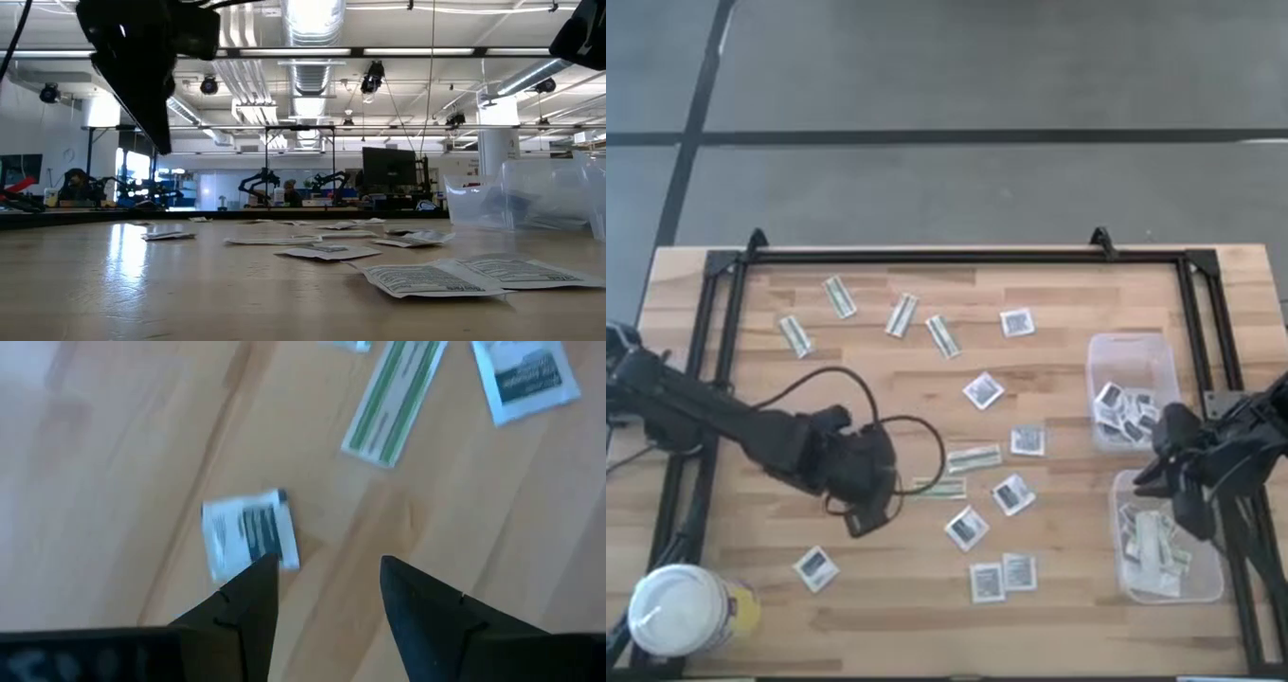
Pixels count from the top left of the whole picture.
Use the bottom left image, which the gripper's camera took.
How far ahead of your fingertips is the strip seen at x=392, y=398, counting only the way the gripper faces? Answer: Approximately 11 centimetres.
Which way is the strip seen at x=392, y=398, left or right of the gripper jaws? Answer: Right.
